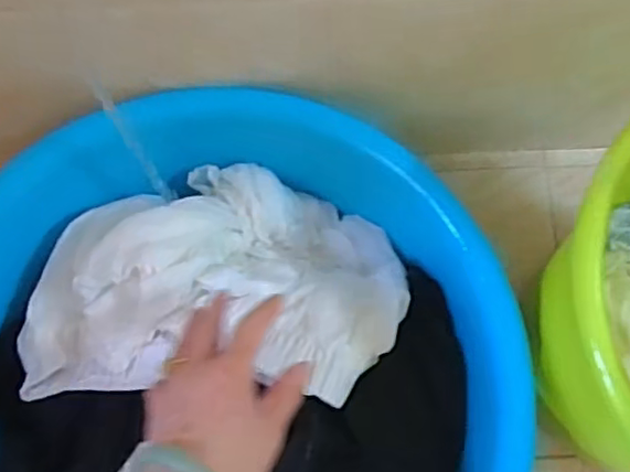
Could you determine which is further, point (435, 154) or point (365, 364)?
point (435, 154)

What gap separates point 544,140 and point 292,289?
31.9 centimetres

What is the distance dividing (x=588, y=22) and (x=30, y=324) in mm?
526

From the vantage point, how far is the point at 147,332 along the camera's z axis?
54.7 centimetres

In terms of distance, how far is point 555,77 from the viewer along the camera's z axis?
57.9 centimetres

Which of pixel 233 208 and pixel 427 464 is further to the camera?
pixel 233 208

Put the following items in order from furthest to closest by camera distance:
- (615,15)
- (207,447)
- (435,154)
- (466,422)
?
(435,154) > (466,422) > (615,15) > (207,447)

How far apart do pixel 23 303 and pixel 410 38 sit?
0.403 m

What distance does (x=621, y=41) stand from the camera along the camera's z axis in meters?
0.536

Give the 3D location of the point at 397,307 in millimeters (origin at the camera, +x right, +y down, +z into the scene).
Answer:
(67, 58, 554)

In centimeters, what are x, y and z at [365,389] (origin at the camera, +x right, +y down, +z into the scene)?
(4.0, 12.0, 53.0)

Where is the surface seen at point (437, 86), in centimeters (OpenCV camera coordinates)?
(10.5, -12.9, 58.5)

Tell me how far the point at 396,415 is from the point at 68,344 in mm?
288

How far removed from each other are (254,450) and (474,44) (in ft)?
1.165

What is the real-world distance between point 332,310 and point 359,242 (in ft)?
0.380

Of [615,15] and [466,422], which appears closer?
[615,15]

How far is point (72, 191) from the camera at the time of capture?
2.030 ft

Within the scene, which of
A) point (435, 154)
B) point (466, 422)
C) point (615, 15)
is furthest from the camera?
point (435, 154)

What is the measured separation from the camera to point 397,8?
48.6 centimetres

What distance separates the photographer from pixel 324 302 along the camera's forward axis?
0.561 m

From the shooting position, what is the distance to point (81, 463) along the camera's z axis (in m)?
0.534

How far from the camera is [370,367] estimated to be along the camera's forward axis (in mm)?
533

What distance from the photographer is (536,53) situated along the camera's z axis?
1.813 ft
